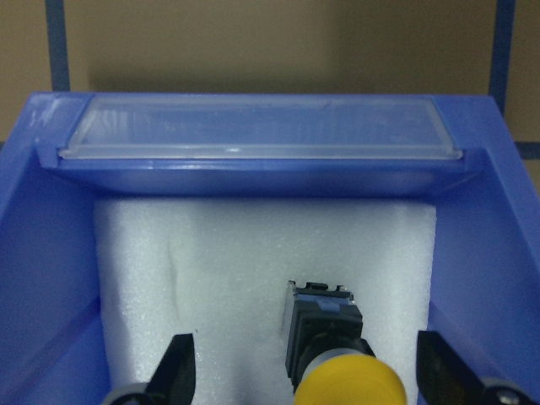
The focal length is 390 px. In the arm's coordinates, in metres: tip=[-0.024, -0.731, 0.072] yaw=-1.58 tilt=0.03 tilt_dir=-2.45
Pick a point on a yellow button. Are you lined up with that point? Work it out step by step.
Yellow button: pixel (349, 379)
Where the gripper would land: (302, 344)
Error right in the picture ≈ 0.012 m
Error up in the picture ≈ 0.005 m, ignoring height (the point only appears below the landing spot because of the viewpoint)
Picture right, in the arm's axes = (cos(yaw), sin(yaw)) = (cos(-1.58), sin(-1.58)) = (-0.009, -1.000)
Picture up, in the arm's axes = (-sin(yaw), cos(yaw)) = (1.000, -0.009)
Move = error right × picture right + error up × picture up = 0.012 × (-0.009, -1.000) + 0.005 × (1.000, -0.009) = (0.005, -0.012) m
Goal = tip + move = (-0.024, -0.731) + (0.005, -0.012) = (-0.019, -0.743) m
Length of the move = √(0.005² + (-0.012)²) = 0.013 m
Lined up (within 0.02 m)? 0.013 < 0.02, so yes
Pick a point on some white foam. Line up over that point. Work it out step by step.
White foam: pixel (203, 267)
Where the gripper would land: (302, 344)
Error right in the picture ≈ -0.046 m
Error up in the picture ≈ 0.021 m
Picture right, in the arm's axes = (cos(yaw), sin(yaw)) = (cos(-1.58), sin(-1.58)) = (-0.009, -1.000)
Picture up, in the arm's axes = (-sin(yaw), cos(yaw)) = (1.000, -0.009)
Move = error right × picture right + error up × picture up = -0.046 × (-0.009, -1.000) + 0.021 × (1.000, -0.009) = (0.021, 0.046) m
Goal = tip + move = (-0.024, -0.731) + (0.021, 0.046) = (-0.003, -0.685) m
Length of the move = √(0.021² + 0.046²) = 0.051 m
Lined up before moving (within 0.02 m)? 0.051 ≥ 0.02, so no
